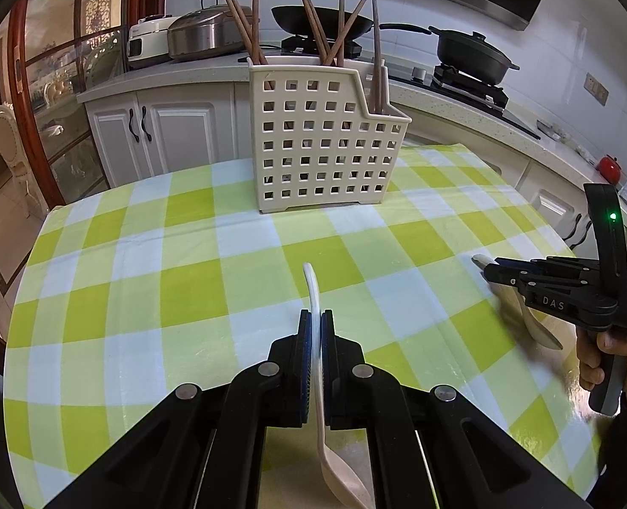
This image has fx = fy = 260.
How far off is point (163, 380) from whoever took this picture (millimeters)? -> 143
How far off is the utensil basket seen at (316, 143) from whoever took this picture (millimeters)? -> 213
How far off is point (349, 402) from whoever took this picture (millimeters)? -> 69
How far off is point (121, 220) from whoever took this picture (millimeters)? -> 241
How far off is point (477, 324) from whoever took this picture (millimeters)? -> 192
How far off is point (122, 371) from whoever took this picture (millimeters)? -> 140
